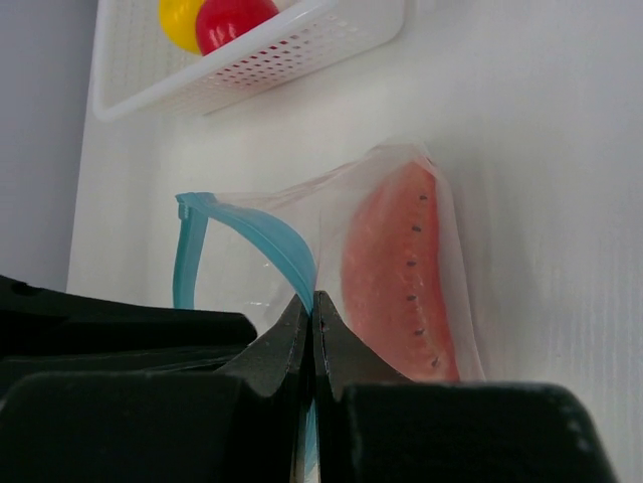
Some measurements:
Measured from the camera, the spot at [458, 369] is 0.244 metres away.
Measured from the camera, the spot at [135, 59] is 0.434 metres away.
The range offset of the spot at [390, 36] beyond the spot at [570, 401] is 0.267 metres.
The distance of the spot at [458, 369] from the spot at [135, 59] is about 0.450 metres.
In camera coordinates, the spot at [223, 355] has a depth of 0.138 metres.
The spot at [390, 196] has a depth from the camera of 0.267 metres.
